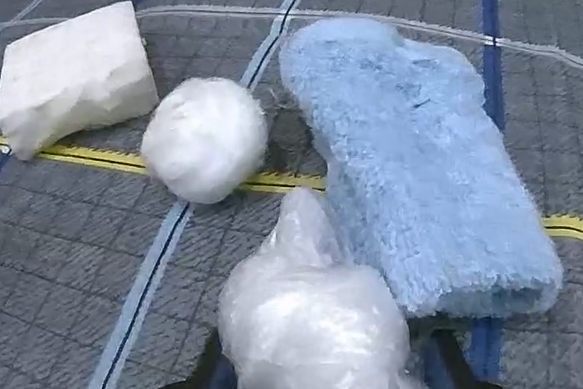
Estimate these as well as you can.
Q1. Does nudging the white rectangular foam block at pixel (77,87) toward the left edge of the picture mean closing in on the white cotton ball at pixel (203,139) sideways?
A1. no

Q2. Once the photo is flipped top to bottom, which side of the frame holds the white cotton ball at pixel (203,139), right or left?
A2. left

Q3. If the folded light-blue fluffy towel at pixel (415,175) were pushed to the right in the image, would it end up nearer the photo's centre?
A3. no

